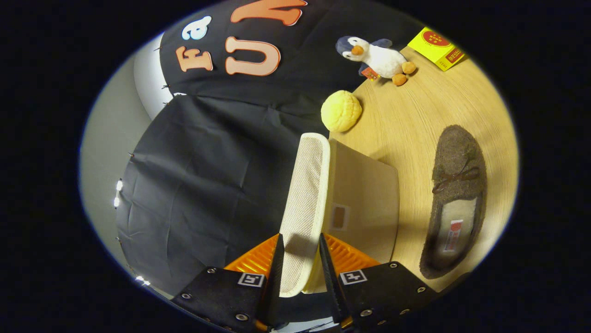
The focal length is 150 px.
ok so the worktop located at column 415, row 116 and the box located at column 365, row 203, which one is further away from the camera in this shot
worktop
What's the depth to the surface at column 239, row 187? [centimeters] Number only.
81.7
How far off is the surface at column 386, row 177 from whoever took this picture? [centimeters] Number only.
23.9
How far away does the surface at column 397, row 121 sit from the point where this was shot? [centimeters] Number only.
29.7
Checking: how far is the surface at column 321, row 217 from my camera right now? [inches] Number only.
5.5
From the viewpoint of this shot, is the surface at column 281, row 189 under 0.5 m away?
No.
